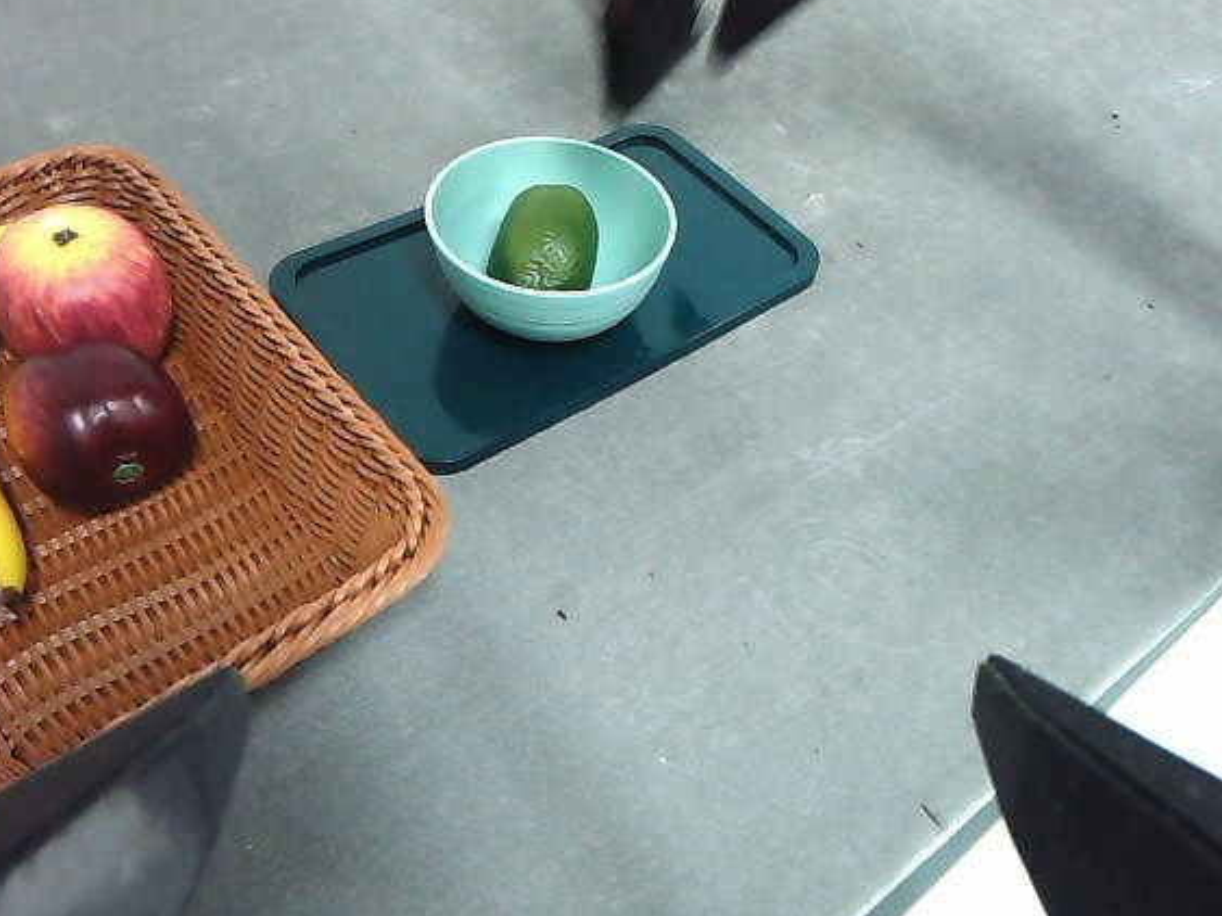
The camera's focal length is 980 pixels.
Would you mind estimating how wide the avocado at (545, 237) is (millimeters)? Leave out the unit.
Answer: 48
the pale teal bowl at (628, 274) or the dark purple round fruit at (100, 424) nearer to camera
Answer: dark purple round fruit
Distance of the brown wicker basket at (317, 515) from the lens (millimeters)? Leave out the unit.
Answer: 403
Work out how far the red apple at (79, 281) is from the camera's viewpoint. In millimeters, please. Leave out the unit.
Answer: 393
